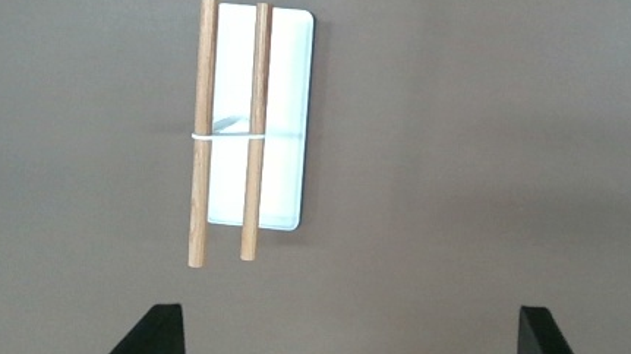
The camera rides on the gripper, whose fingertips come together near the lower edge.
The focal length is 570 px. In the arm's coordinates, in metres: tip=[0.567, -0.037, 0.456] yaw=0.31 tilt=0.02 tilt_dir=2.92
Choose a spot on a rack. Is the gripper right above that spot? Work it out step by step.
Rack: at (259, 120)
Spot straight below the gripper: (385, 149)
Error right in the picture ≈ -0.113 m
Error up in the picture ≈ 0.041 m
Picture right, in the arm's axes = (cos(yaw), sin(yaw)) = (cos(0.31), sin(0.31)) = (0.952, 0.305)
Picture up, in the arm's axes = (-sin(yaw), cos(yaw)) = (-0.305, 0.952)
Move = error right × picture right + error up × picture up = -0.113 × (0.952, 0.305) + 0.041 × (-0.305, 0.952) = (-0.120, 0.005) m
New position = tip + move = (0.567, -0.037) + (-0.120, 0.005) = (0.447, -0.032) m
Distance to move = √((-0.120)² + 0.005²) = 0.120 m
Lined up (within 0.02 m)? 0.120 ≥ 0.02, so no
